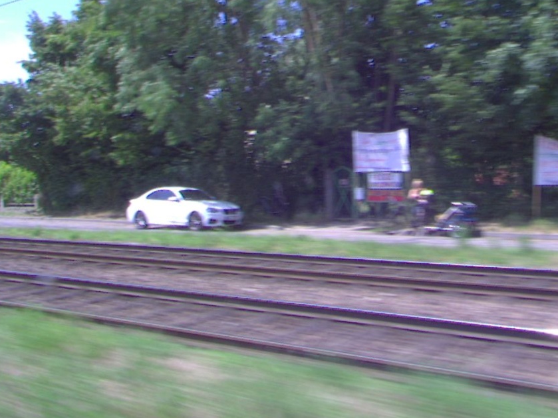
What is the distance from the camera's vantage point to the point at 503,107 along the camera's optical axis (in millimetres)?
17114

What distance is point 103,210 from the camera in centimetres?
3121

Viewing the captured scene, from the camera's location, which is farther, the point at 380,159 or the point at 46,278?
the point at 380,159

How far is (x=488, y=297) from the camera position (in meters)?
7.98

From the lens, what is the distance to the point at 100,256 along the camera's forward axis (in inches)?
519

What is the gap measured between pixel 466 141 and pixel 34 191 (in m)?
24.4

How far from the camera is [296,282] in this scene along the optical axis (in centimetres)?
986

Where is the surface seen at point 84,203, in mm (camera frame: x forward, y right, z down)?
(32251, -8915, -271)

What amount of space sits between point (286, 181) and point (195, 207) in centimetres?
397

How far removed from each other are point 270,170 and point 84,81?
10089mm

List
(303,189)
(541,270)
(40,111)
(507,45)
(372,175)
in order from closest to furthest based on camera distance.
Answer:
(541,270)
(507,45)
(372,175)
(303,189)
(40,111)

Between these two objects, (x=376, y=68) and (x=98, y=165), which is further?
(x=98, y=165)

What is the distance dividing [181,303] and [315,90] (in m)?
16.5

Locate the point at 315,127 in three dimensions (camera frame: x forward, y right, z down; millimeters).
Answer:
(22294, 1299, -2675)

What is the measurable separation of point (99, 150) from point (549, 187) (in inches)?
769

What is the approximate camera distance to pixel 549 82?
15936mm

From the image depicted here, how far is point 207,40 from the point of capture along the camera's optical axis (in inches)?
907

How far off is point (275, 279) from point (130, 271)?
2767 mm

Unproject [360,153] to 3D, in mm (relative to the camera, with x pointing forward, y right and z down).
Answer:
(22373, 2838, -1861)

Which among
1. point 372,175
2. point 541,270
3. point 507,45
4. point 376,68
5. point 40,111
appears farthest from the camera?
point 40,111

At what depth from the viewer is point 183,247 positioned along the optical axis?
592 inches

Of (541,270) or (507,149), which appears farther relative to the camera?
(507,149)

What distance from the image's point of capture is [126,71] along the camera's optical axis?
25011 mm
